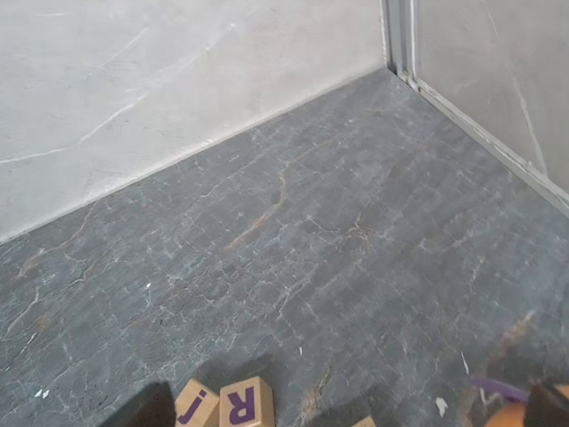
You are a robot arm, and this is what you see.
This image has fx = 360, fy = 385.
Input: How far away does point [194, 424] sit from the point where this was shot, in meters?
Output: approximately 0.27 m
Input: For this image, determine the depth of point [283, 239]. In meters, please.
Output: approximately 0.38 m
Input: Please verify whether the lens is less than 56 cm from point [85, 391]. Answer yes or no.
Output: yes
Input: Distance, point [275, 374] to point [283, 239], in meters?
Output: approximately 0.12 m
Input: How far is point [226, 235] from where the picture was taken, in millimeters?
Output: approximately 403 mm
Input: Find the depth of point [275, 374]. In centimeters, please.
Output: approximately 30 cm
